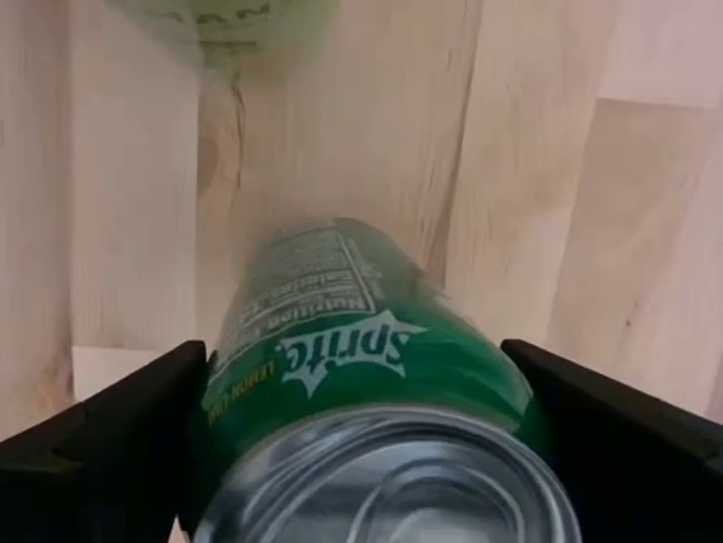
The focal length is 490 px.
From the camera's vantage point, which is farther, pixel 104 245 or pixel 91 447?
pixel 104 245

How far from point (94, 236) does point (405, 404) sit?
14.3 cm

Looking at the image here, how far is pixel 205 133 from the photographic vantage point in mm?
159

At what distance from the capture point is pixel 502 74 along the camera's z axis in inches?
6.68

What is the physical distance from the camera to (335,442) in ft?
0.196

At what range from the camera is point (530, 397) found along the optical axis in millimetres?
80

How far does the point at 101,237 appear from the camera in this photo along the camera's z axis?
16.2 cm

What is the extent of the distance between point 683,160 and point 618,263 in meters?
0.042

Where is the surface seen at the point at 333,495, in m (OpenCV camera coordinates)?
(-0.004, 0.029, 0.062)

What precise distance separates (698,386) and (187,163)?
224mm

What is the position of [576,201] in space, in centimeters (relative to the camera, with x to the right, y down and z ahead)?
(7.8, -2.6, 18.6)

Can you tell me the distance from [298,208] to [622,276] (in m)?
0.127

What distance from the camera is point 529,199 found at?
0.183 m

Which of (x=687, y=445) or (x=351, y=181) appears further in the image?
(x=351, y=181)

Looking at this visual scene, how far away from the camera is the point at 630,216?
0.626 ft

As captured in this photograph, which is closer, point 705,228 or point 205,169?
point 205,169

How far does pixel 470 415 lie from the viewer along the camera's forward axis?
0.064 metres

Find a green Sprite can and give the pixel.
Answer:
(354, 347)
